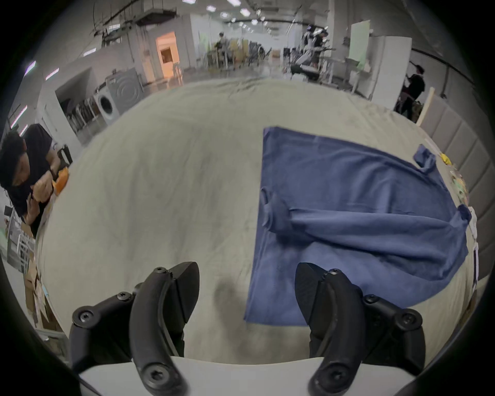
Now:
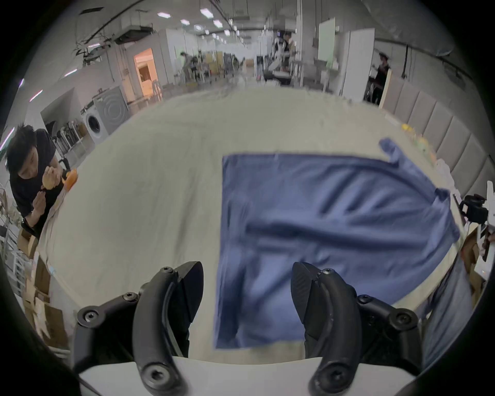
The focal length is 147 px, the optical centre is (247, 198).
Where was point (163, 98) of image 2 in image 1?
[183, 81]
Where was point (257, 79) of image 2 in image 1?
[283, 71]
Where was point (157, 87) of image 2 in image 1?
[178, 70]
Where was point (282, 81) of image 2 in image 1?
[310, 76]
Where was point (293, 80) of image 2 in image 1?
[321, 76]
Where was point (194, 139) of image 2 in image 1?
[185, 159]
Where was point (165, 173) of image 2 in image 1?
[136, 223]
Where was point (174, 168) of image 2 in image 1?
[148, 216]
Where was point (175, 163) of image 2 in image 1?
[150, 206]
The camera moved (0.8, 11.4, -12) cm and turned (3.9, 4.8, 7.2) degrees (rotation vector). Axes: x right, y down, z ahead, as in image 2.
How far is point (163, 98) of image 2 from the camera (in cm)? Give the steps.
Same point in image 1: (183, 81)
Lens distortion: too large to triangulate
Depth by eye ≈ 337.8 cm
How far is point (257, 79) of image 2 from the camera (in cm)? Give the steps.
Same point in image 1: (283, 71)
Lens distortion: too large to triangulate
Depth by eye ≈ 352.4 cm
